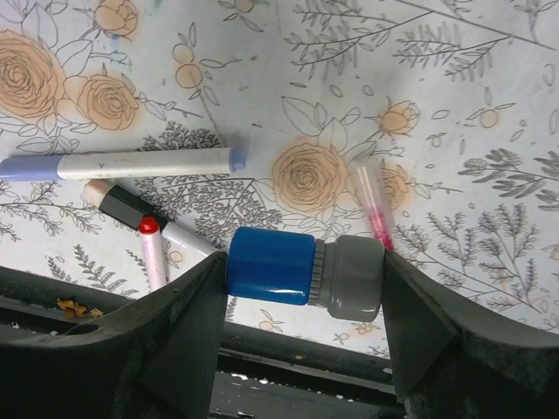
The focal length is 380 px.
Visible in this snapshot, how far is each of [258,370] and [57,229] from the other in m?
0.158

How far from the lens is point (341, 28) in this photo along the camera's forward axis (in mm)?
173

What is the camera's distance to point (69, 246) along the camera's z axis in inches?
8.87

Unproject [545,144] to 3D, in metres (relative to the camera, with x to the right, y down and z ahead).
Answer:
(0.141, -0.035, 0.190)

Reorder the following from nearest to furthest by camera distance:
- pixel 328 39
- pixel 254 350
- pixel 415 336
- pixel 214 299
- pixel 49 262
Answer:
pixel 415 336, pixel 214 299, pixel 328 39, pixel 49 262, pixel 254 350

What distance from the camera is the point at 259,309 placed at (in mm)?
240

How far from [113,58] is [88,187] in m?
0.064

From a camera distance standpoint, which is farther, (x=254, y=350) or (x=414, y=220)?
(x=254, y=350)

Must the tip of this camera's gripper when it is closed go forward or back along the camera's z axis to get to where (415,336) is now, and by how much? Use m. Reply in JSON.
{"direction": "back", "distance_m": 0.053}

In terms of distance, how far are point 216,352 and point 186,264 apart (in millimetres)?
107

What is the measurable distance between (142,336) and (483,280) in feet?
0.713

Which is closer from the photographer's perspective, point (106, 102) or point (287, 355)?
point (106, 102)

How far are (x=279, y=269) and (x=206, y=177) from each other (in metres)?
0.088

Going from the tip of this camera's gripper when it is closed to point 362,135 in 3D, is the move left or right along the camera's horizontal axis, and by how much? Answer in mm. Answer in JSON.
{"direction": "right", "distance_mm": 33}

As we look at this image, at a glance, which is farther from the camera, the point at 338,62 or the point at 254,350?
the point at 254,350

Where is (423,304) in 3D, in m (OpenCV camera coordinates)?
(0.035, 0.023, 0.089)

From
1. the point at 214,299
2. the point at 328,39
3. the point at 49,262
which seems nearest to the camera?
the point at 214,299

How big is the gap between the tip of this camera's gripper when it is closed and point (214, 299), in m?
0.040

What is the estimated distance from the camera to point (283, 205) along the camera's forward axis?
0.210m

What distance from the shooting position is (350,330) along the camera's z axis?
0.803 ft

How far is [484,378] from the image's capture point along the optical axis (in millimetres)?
58

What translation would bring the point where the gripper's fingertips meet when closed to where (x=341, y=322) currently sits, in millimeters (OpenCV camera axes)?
(30, 53, 94)

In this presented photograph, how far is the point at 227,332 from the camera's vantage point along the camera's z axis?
0.257 metres

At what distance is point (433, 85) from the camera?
0.181 metres

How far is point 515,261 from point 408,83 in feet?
0.426

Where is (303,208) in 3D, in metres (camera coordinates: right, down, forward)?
(0.014, -0.001, 0.210)

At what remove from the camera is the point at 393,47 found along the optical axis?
0.573 feet
